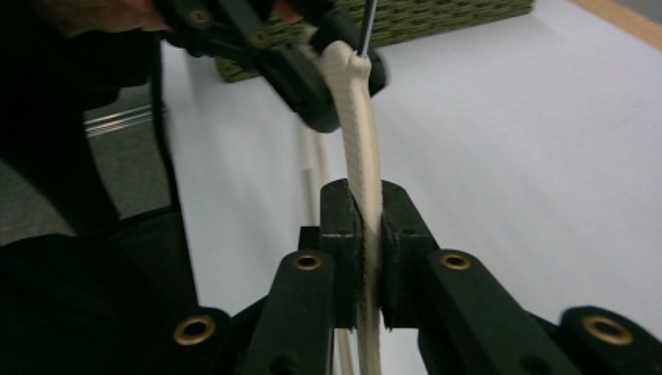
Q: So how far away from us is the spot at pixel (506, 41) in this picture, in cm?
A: about 37.2 cm
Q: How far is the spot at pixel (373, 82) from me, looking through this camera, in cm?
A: about 15.3 cm
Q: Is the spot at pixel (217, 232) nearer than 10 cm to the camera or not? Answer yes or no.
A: no
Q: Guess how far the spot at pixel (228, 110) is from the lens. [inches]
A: about 12.2 in
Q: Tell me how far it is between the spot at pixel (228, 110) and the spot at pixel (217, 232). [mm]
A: about 128 mm
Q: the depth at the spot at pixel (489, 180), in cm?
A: about 25.8 cm
